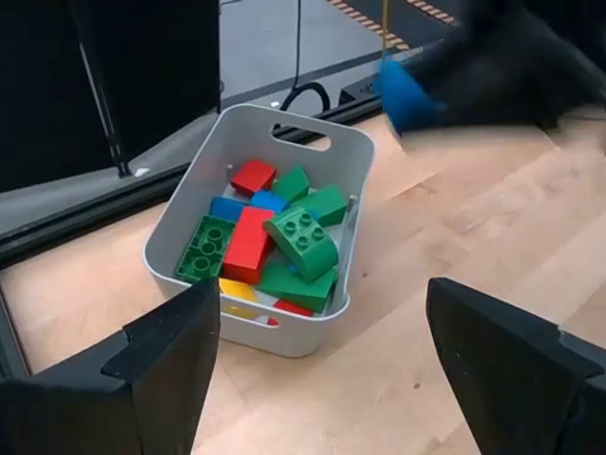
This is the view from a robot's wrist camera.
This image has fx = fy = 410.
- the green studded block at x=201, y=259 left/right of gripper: left
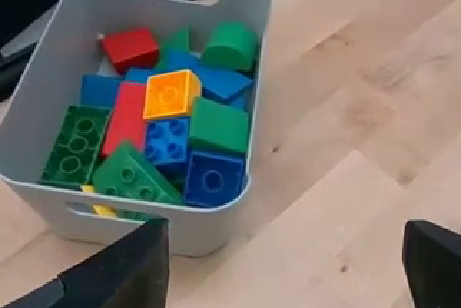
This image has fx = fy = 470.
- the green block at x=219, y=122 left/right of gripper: left
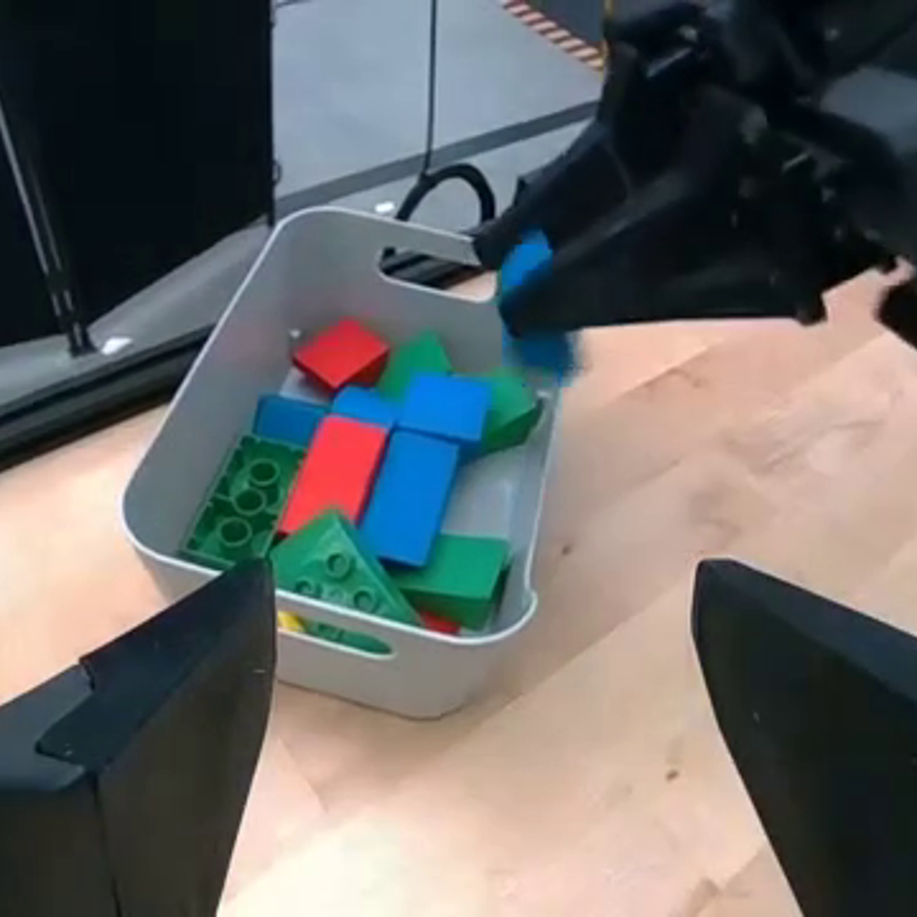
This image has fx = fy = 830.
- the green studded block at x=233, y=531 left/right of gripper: left
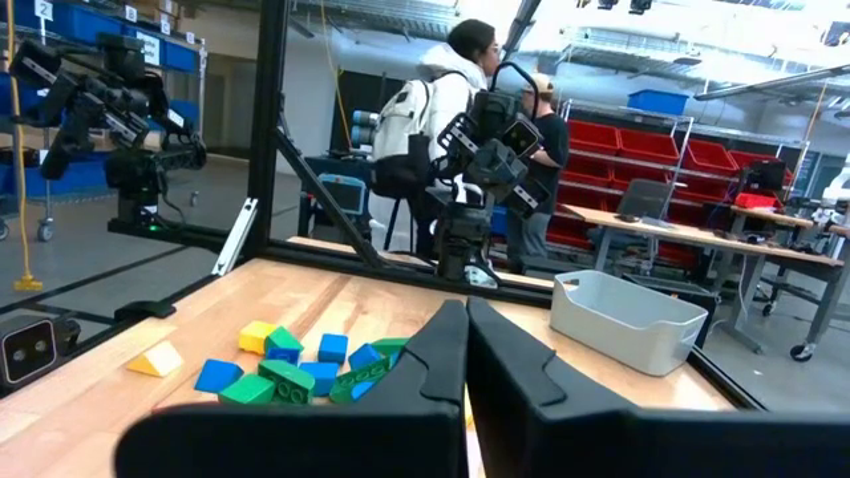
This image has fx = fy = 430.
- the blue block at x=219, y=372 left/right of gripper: left
